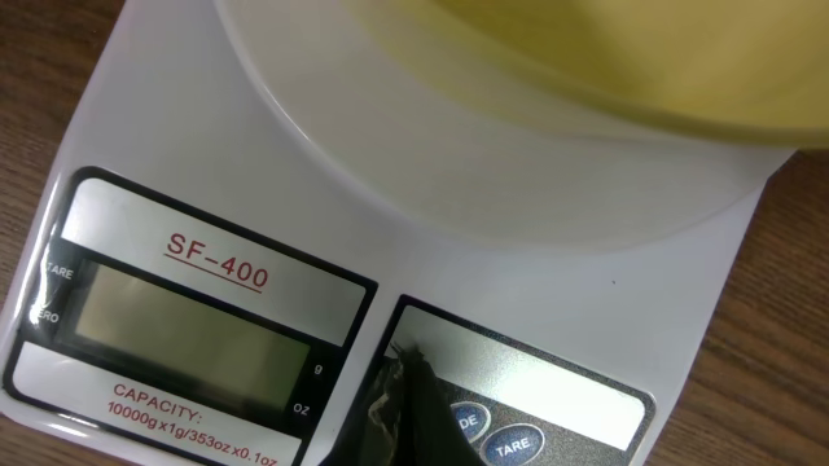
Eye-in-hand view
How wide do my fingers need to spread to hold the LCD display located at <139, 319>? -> Roughly 1.7 cm
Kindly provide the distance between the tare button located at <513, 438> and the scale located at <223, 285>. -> Roughly 7.6 cm
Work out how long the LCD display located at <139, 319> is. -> Roughly 5.1 cm
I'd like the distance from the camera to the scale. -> Roughly 9.2 cm
